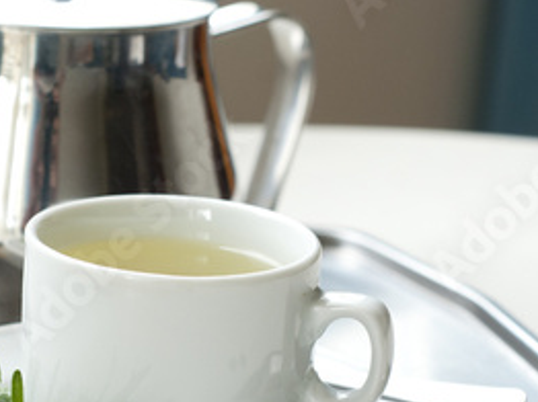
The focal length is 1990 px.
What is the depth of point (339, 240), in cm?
76.6
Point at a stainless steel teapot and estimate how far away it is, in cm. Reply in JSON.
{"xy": [40, 111], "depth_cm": 62.5}
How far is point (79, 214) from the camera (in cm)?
56.5
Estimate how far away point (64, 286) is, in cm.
52.3
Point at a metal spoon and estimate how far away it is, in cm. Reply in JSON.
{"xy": [448, 396], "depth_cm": 58.1}
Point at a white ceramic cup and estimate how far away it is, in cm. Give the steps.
Pixel: (187, 339)
Opposite edges: (23, 298), (385, 384)
Size in the image = √((385 − 23)² + (384 − 298)²) = 372 px
Real size ≈ 9.8 cm
Depth = focal length × real size / size in the image = 1990 × 9.8 / 372 = 52.4 cm
